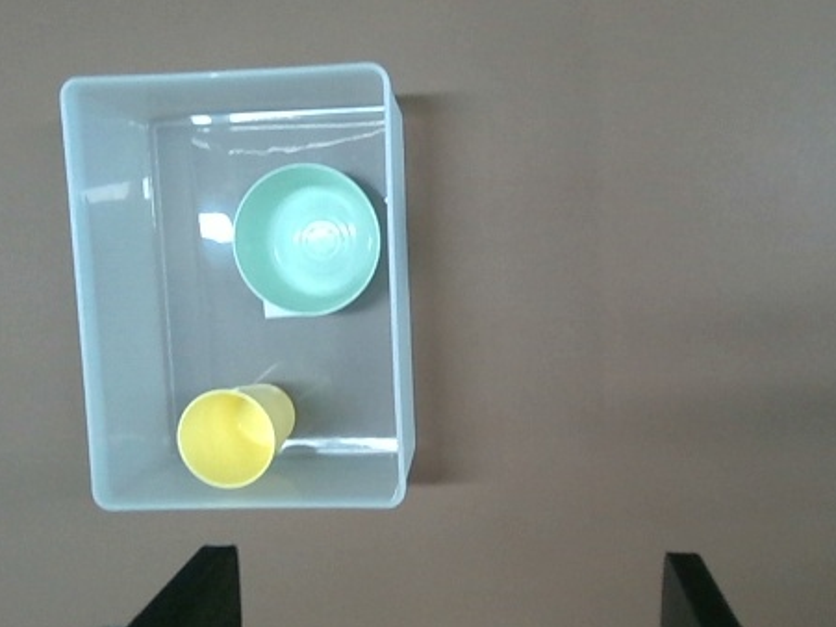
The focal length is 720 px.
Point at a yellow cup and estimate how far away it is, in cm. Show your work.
Location: (230, 433)
Opposite edges: (192, 402), (272, 456)
Apparent size = √((272 - 192)² + (456 - 402)²) = 97 px
Real size ≈ 7.3 cm
Distance = focal length × real size / apparent size = 720 × 7.3 / 97 = 54.2 cm
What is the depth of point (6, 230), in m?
0.626
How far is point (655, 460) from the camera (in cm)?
61.6
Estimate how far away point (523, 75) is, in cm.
59.6
